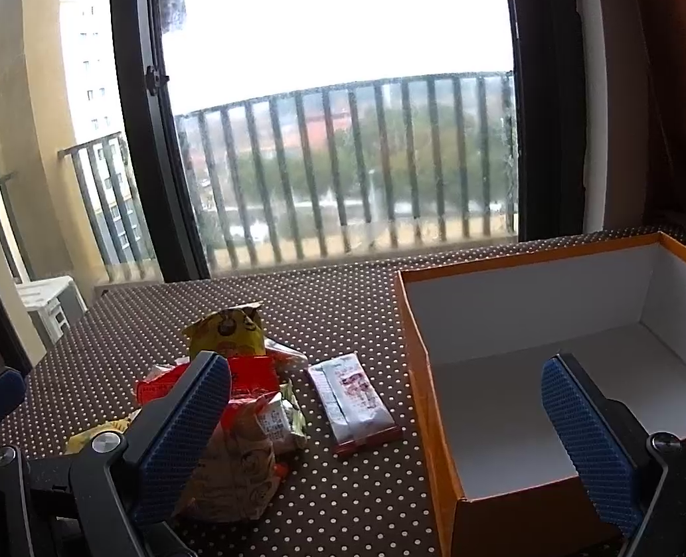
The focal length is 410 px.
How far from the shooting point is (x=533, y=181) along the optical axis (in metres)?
0.697

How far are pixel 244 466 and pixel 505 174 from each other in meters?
0.712

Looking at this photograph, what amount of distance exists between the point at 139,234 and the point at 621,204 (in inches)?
90.71

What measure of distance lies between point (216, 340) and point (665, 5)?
0.727 m

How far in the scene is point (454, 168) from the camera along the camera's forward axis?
75.0cm

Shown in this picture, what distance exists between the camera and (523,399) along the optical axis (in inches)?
12.64

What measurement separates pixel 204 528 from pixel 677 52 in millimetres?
783

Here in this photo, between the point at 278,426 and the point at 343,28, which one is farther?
the point at 343,28

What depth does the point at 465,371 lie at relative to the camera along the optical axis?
1.213 feet

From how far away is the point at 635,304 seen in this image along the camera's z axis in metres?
0.354

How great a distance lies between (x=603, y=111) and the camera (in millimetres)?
536

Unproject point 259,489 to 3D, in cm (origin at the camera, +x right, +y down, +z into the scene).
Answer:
(-6.0, 14.7, 25.5)

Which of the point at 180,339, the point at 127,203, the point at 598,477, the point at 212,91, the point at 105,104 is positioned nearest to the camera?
the point at 598,477

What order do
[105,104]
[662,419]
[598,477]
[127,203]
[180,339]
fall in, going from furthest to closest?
[127,203], [105,104], [180,339], [662,419], [598,477]

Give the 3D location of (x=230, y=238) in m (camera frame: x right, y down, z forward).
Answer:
(-0.236, -0.080, 0.836)

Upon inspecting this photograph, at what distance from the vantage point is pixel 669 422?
0.810 ft

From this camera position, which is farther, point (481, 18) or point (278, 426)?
point (481, 18)

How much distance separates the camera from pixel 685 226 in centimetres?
50.5

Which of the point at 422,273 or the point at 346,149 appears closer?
the point at 422,273

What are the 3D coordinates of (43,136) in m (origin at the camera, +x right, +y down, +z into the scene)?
(-1.722, -0.742, 1.758)

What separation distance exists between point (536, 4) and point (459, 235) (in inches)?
19.13

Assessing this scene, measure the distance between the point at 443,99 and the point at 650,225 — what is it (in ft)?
1.498

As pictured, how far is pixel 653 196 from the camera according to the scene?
1.859 feet
